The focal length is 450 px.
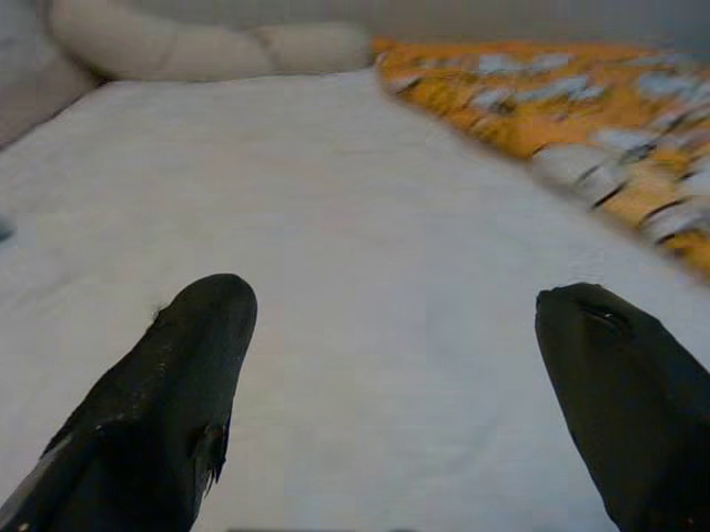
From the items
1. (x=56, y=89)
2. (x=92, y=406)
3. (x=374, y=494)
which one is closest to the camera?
(x=92, y=406)

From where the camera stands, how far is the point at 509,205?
1.812 feet

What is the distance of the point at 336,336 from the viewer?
0.376 meters

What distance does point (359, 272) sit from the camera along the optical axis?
0.446 meters

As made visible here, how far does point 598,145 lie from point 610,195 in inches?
3.91

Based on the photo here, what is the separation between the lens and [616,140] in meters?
0.590

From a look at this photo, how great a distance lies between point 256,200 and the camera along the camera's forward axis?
563mm

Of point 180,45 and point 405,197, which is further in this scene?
point 180,45

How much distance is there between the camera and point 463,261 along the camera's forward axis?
0.463 m

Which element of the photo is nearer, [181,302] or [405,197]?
[181,302]

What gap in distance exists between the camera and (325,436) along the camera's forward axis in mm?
304

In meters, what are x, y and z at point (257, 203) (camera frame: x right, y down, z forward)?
(-0.125, -0.078, 0.557)

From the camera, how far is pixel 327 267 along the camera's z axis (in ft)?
1.484

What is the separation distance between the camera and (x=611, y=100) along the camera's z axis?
84.5 cm

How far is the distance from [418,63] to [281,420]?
0.979 m

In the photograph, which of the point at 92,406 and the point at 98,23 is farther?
the point at 98,23

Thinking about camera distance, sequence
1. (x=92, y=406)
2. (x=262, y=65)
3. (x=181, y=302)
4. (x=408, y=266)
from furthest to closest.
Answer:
(x=262, y=65) → (x=408, y=266) → (x=181, y=302) → (x=92, y=406)

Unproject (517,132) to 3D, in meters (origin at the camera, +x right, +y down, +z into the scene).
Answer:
(0.224, -0.190, 0.638)

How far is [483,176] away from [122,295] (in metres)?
0.460

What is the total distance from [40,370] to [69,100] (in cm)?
77.8

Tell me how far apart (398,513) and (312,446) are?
0.069 meters

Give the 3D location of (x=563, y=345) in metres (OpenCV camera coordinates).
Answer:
(0.041, 0.016, 0.090)

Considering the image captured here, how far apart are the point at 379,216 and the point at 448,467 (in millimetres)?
309
